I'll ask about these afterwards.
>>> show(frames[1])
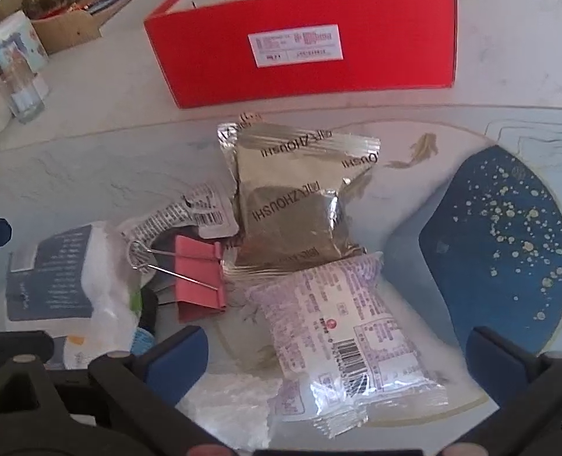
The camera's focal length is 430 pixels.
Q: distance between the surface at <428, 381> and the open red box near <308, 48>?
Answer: 29 cm.
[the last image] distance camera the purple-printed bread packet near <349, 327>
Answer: 19 cm.
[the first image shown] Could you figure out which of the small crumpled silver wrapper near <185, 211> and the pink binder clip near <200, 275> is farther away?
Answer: The small crumpled silver wrapper.
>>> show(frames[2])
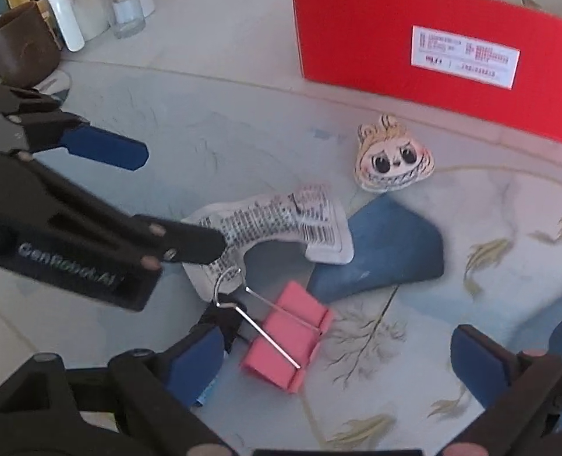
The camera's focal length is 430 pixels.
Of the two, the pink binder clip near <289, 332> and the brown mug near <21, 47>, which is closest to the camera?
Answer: The pink binder clip.
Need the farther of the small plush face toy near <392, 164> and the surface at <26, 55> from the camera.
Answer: The surface at <26, 55>.
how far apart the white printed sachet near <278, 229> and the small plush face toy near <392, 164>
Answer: 8 cm.
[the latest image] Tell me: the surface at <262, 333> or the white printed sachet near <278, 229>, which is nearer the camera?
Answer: The surface at <262, 333>.
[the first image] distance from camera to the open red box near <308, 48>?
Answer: 35 cm.
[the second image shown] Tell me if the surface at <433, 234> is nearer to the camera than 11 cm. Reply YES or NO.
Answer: NO.
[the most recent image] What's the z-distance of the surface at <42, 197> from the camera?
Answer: 13 cm.
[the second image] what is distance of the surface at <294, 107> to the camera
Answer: 35 cm.
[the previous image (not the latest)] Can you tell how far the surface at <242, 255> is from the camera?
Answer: 28 cm.
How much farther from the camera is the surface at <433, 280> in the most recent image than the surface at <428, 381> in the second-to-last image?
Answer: 5 cm.
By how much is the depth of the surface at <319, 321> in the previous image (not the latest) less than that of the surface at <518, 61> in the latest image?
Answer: 6 cm.
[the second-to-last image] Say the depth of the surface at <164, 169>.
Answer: 38 cm.
